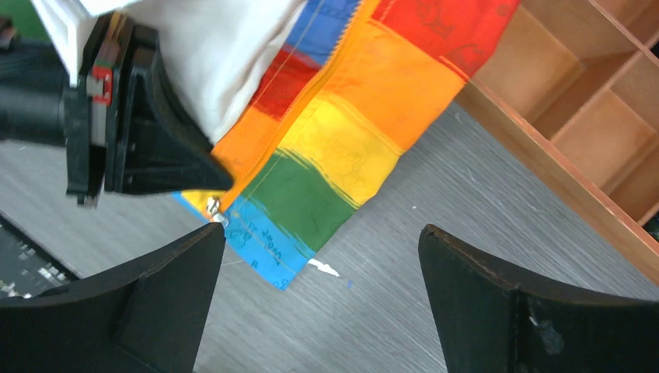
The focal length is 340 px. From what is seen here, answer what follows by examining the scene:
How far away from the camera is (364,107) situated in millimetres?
224

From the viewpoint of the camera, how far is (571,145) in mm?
269

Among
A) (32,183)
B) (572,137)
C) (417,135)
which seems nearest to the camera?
(417,135)

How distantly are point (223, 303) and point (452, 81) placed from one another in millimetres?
253

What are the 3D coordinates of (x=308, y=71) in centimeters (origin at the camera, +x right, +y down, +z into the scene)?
(-1.1, -7.9, 22.0)

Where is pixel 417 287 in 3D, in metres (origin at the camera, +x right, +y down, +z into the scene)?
(0.079, 0.084, 0.288)

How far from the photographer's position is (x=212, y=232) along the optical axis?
136 millimetres

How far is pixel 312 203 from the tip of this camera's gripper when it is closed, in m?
0.112

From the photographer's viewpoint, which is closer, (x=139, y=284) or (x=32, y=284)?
(x=139, y=284)

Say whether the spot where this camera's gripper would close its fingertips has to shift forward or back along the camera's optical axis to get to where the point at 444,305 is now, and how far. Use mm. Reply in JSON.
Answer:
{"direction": "back", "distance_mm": 31}

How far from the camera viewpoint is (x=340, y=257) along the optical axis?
288mm

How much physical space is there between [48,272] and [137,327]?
297 mm

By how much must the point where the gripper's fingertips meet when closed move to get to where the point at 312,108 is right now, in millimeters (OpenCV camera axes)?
(-6, -75, 85)

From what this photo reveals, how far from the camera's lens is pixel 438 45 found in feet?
0.655

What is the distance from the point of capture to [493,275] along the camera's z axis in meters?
0.087

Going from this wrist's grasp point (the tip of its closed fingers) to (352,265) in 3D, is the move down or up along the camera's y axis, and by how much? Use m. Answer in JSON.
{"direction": "down", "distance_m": 0.046}

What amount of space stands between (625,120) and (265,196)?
293 mm

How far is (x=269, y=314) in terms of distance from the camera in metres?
0.295

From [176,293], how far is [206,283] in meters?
0.027

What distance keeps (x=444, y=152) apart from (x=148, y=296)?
0.245 meters

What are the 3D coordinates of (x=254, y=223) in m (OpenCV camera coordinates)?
(-0.057, 0.026, 0.272)

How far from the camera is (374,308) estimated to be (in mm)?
291

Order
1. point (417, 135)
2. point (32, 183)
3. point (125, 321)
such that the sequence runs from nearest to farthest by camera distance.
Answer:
point (125, 321) < point (417, 135) < point (32, 183)

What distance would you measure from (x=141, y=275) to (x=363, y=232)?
21.4cm

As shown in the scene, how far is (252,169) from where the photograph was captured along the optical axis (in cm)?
25.9

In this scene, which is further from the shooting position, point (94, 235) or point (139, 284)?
point (94, 235)
